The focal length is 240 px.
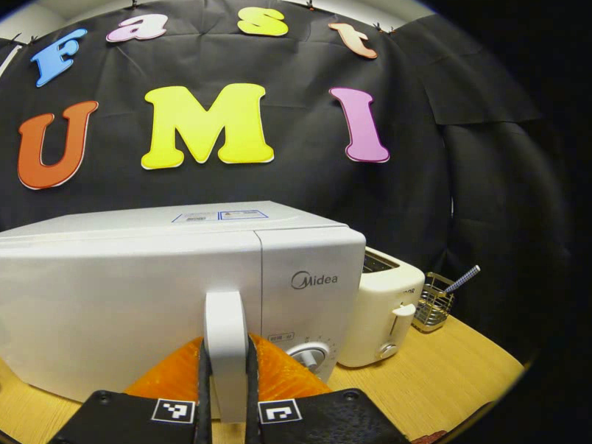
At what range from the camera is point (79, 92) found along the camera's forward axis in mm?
365

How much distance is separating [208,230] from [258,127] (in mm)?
543

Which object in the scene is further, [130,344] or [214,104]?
[214,104]

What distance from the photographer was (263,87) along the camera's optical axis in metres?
0.588

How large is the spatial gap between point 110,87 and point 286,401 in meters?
0.812

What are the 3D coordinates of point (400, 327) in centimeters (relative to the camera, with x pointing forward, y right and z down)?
(26.7, 15.1, 15.1)

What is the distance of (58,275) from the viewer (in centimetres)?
8.3

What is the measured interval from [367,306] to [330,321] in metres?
0.120

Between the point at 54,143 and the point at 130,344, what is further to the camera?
the point at 54,143

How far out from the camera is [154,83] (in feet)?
1.544

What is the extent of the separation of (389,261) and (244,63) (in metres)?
0.709

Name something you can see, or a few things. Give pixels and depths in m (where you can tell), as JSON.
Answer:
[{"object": "microwave oven", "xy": [94, 303], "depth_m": 0.094}, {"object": "table", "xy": [440, 383]}]

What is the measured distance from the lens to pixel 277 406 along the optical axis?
0.062 meters

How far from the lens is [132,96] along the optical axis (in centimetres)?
45.0

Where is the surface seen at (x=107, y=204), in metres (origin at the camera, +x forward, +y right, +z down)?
(0.449, -0.464, -0.063)

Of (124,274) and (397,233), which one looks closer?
(124,274)

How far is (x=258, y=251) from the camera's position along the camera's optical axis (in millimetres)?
126

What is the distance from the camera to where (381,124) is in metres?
0.698
